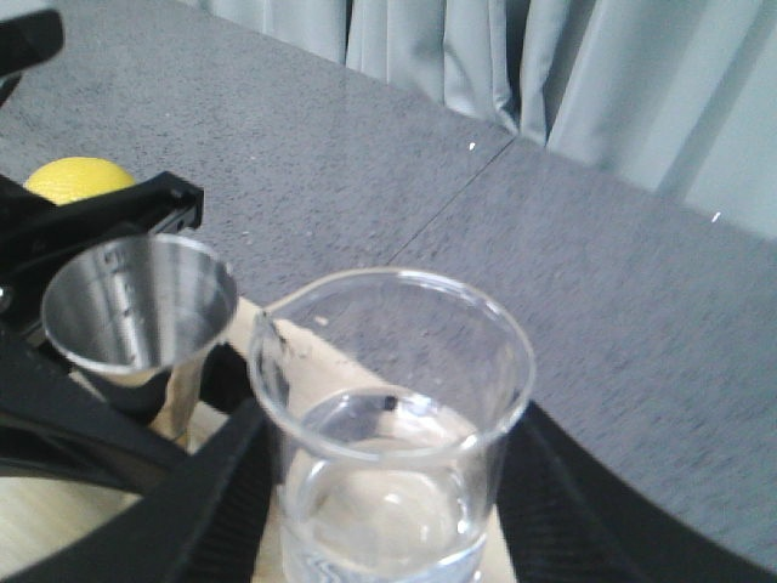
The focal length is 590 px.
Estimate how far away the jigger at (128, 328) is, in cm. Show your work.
Real size ≈ 4.4 cm
Edge pixels: (101, 393), (168, 234)
Size in pixels = sqrt((168 - 101)^2 + (393 - 234)^2) = 173 px
Distance from the camera = focal length * real size / size in pixels = 590 * 4.4 / 173 = 15.0 cm
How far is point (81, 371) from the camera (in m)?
0.146
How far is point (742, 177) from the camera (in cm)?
50.0
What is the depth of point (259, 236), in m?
0.406
